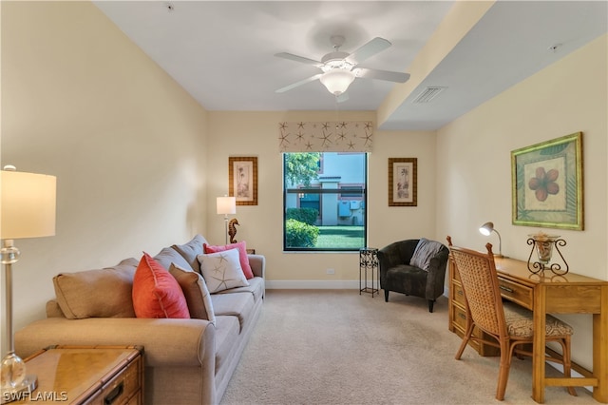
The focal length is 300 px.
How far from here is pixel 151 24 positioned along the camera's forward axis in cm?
251

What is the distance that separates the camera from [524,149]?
2826 mm

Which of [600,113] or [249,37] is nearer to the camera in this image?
[600,113]

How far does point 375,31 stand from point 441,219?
314cm

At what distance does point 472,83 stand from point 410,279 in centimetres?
242

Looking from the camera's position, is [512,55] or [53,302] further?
[512,55]

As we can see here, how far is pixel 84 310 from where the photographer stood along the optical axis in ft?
5.71

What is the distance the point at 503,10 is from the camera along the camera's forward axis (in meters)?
1.78

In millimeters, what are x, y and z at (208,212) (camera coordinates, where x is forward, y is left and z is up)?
(4855, 1563, -163)

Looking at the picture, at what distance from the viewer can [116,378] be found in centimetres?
135

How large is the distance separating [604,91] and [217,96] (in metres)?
4.01

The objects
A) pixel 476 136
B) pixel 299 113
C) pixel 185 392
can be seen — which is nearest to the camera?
pixel 185 392

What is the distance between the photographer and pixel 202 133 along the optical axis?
466 cm

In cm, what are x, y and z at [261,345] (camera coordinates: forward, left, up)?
(284, 40, -137)

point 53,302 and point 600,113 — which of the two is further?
point 600,113

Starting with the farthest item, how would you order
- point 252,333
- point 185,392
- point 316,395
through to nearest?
point 252,333 → point 316,395 → point 185,392

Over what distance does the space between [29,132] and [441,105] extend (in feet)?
12.5

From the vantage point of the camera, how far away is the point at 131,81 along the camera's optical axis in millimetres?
2758

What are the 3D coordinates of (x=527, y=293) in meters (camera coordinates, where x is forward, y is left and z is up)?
(2.14, -1.62, -0.66)

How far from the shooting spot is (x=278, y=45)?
2.80 metres

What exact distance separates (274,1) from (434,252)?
341cm

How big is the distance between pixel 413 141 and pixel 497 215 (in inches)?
78.0

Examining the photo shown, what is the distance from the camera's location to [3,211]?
115cm
